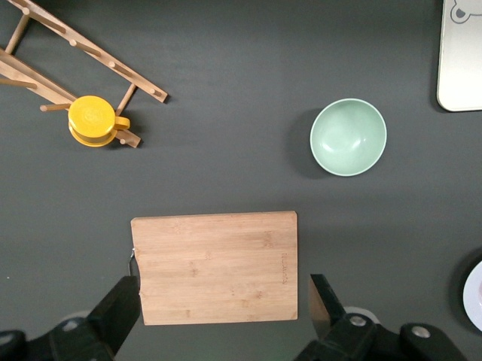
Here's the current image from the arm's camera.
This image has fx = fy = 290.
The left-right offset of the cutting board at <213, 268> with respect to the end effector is 2.0 in to the left.
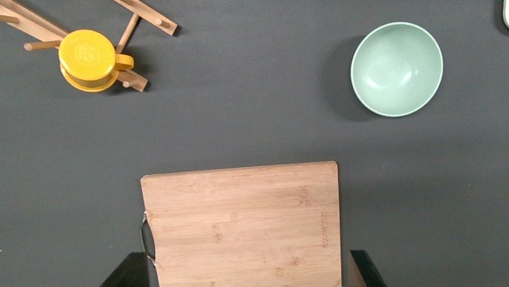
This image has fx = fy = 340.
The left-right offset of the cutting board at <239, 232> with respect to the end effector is 1.8 in to the left.
